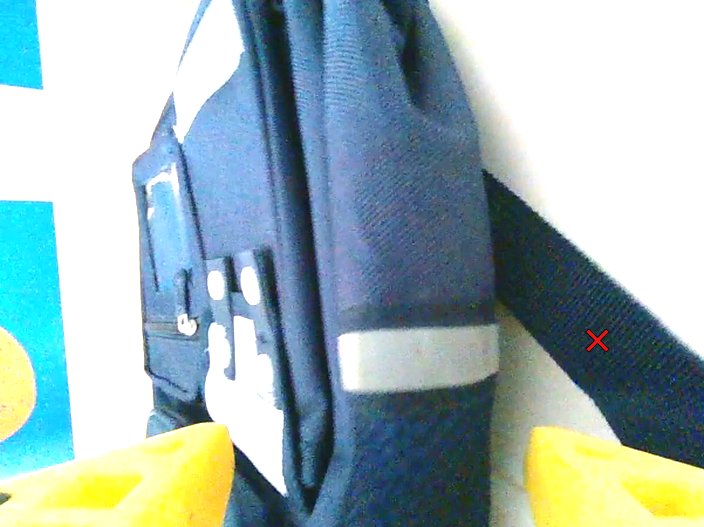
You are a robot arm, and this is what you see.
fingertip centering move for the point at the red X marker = 1.9 in to the right, then 0.5 in up
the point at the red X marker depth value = 4.1 in
